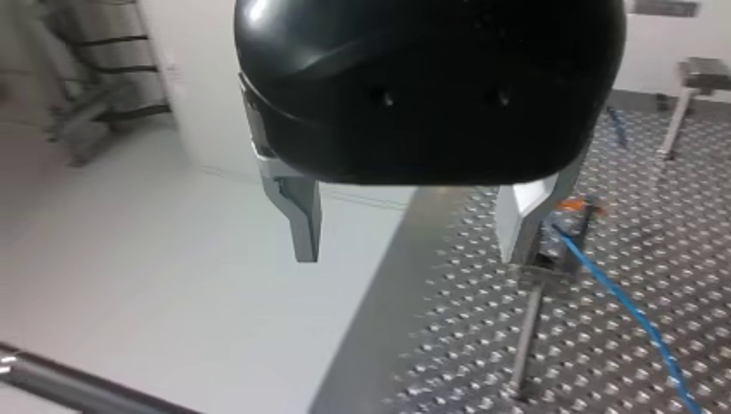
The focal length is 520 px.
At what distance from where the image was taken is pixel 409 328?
0.414 metres

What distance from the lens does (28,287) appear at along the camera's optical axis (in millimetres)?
1433

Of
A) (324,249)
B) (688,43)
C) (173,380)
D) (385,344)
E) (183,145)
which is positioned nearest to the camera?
(385,344)

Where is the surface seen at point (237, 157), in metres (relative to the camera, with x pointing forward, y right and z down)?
(1.705, -0.437, -0.213)

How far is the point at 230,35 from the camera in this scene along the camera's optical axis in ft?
4.648

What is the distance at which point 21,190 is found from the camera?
1.771 m

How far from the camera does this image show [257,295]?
1.366m

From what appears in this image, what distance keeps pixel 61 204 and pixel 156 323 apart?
67.9cm

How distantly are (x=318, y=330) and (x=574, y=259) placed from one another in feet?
3.422

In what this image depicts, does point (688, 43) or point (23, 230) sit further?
point (23, 230)

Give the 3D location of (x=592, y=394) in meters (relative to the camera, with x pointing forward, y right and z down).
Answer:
(0.367, 0.154, 0.119)

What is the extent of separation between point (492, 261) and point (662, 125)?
13.35 inches

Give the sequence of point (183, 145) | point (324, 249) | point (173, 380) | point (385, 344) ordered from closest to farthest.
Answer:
point (385, 344), point (173, 380), point (324, 249), point (183, 145)

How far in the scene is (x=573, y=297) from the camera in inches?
17.04

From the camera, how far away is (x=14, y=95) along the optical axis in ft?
7.261

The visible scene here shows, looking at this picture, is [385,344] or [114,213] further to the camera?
[114,213]

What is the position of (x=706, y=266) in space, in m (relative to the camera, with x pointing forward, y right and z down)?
(0.457, 0.291, 0.038)

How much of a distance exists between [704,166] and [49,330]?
1.430 metres

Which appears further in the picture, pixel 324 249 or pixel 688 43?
pixel 324 249

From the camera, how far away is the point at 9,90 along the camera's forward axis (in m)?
2.204

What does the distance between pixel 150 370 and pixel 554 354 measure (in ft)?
3.533

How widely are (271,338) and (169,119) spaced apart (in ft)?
3.999

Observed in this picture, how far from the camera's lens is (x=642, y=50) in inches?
42.28
